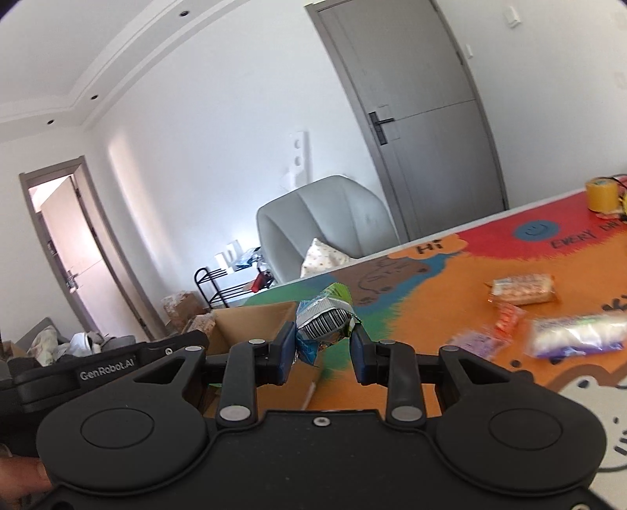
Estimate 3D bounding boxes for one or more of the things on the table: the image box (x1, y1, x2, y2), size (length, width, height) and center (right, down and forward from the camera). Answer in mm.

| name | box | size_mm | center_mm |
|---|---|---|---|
| red candy packet | [493, 303, 526, 343] | [54, 28, 28] | [211, 76, 264] |

